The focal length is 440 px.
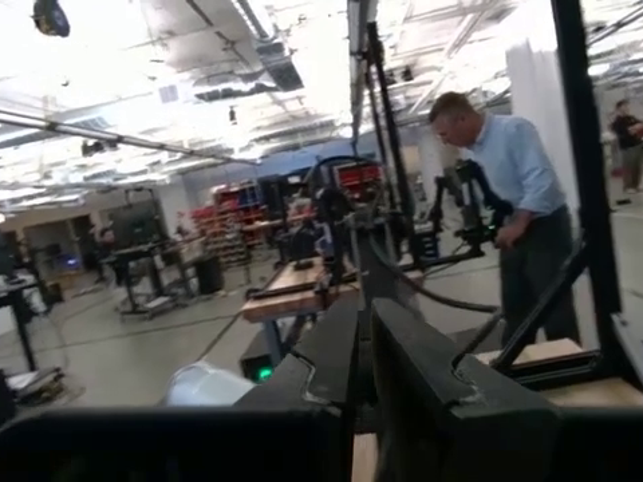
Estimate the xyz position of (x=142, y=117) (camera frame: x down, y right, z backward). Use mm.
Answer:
(-1495, -2157, -5277)

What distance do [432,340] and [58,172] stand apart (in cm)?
645.8

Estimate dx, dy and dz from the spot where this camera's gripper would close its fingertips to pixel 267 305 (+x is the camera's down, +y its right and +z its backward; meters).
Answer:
(0.248, -0.236, -1.689)

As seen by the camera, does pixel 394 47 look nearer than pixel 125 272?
Yes

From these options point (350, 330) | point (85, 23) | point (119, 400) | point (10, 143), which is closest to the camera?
point (350, 330)

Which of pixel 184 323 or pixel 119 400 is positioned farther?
pixel 184 323

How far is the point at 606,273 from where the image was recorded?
685 millimetres

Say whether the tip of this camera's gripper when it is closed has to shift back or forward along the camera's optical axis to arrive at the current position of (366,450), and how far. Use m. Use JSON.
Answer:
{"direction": "forward", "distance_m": 0.559}

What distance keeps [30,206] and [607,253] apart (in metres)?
6.36

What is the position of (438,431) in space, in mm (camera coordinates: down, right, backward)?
(27, 17, -61)

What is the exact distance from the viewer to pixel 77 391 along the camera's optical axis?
3494mm

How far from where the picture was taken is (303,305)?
1794 millimetres

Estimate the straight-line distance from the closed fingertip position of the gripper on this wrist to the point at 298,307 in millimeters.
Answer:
1707

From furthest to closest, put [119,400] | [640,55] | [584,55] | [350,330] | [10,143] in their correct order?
[10,143]
[640,55]
[119,400]
[584,55]
[350,330]

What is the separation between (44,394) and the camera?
3.60 meters

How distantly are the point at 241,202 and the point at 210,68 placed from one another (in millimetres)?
1632

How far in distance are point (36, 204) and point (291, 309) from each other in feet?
16.88

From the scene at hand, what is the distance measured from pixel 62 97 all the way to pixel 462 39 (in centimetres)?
443.2

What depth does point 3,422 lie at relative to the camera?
119.70 inches

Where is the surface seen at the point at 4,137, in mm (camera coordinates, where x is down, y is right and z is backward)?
(-1223, -3732, -5157)

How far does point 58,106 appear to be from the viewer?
4.88m

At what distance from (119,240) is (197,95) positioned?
2.02 meters

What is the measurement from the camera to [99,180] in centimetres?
566.9

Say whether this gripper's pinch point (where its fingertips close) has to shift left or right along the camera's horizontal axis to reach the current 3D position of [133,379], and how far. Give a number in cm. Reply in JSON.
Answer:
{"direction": "left", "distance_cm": 151.9}

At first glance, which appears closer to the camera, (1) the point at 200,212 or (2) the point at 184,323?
(2) the point at 184,323

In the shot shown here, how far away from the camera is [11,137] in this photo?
518.2 cm

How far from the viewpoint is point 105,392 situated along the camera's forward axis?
3.36 metres
